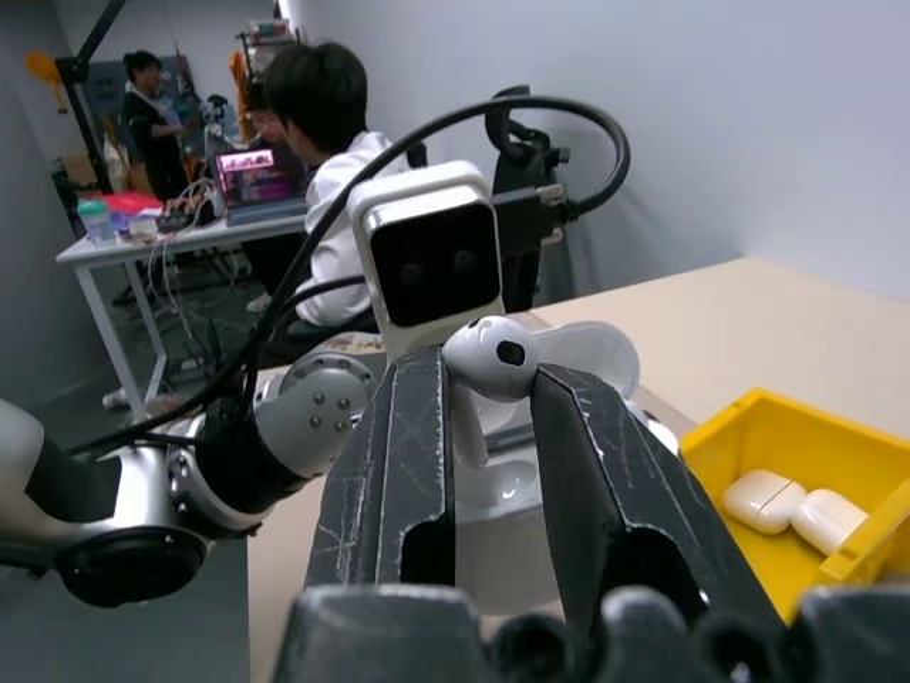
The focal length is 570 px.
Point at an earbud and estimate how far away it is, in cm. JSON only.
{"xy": [491, 356], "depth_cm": 9.7}
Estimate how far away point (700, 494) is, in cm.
6.4
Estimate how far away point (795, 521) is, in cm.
35.2
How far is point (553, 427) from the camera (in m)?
0.08
